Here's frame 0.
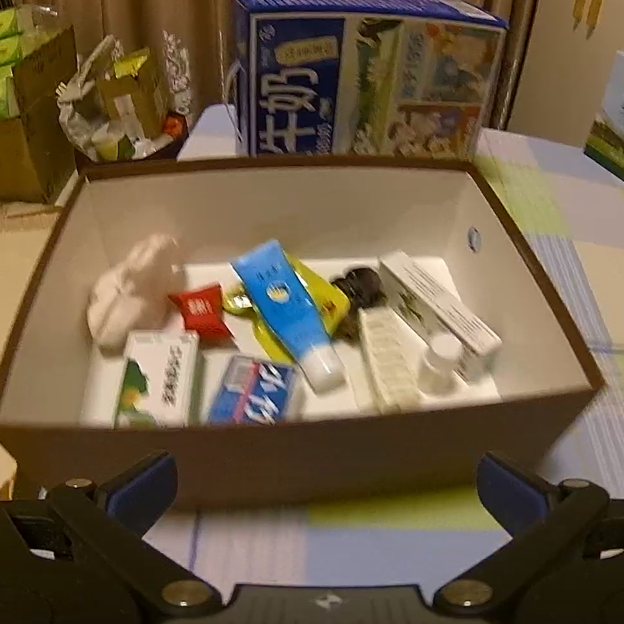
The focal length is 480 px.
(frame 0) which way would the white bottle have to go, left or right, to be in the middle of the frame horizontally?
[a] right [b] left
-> b
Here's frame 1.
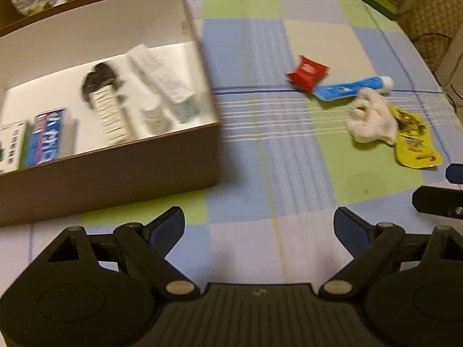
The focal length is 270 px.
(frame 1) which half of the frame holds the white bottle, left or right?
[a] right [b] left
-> b
